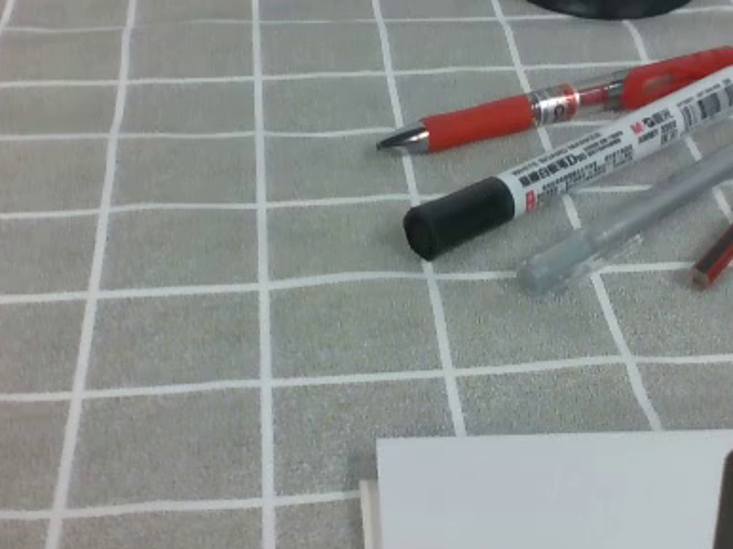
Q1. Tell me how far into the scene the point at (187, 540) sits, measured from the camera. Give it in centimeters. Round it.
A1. ~26 cm

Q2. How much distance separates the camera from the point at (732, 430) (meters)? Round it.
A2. ~0.29 m

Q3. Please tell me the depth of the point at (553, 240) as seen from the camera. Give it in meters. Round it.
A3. ~0.35 m

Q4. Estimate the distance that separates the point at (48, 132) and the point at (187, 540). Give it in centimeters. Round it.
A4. ~18 cm

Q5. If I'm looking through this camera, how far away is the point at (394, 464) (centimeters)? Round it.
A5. ~28 cm

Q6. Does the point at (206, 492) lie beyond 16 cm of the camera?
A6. Yep

